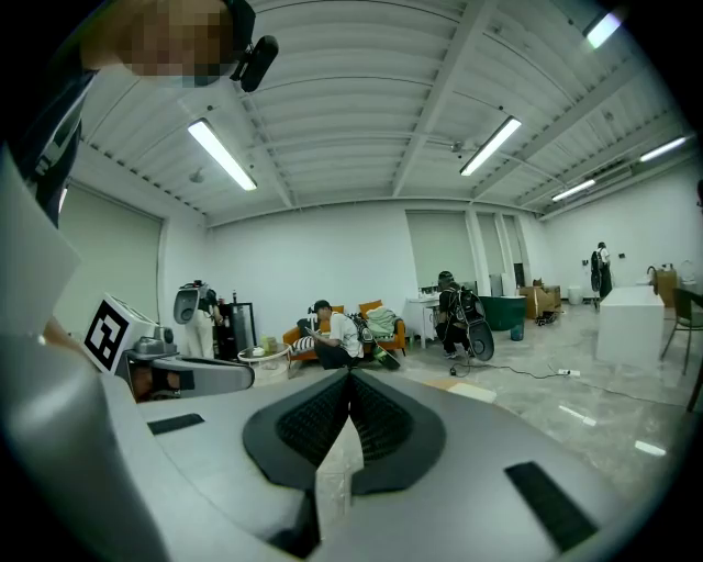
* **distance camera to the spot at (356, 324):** 1.8 m
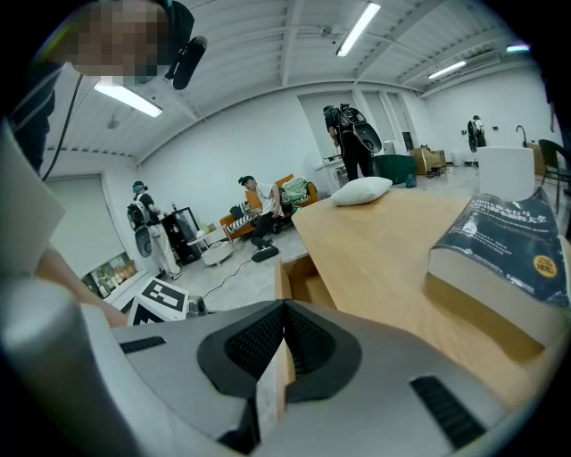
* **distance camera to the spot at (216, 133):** 2.2 m
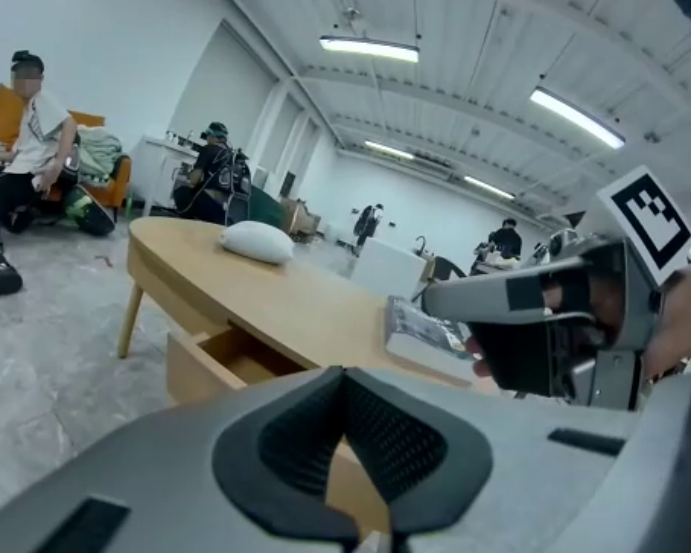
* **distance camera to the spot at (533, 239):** 4.3 m
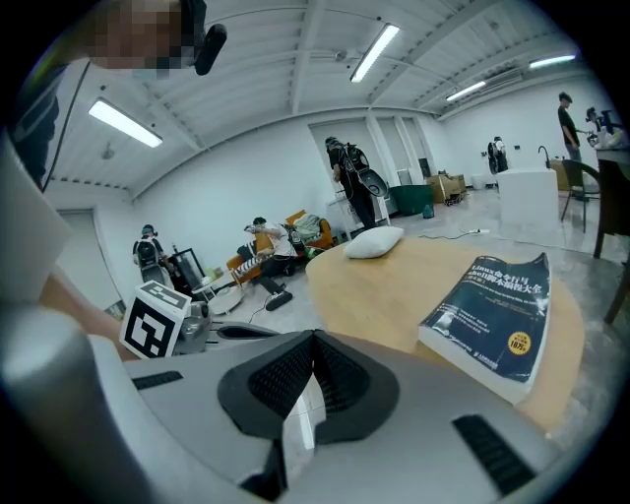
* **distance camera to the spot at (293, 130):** 2.4 m
